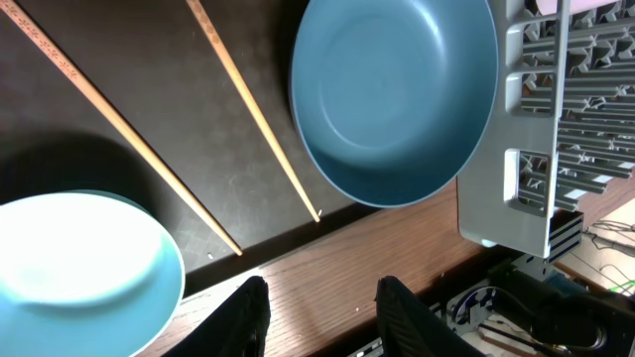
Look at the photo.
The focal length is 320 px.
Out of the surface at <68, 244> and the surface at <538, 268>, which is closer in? The surface at <68, 244>.
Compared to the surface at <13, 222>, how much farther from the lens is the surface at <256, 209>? 73 mm.
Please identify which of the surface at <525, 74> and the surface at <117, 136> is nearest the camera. The surface at <117, 136>.
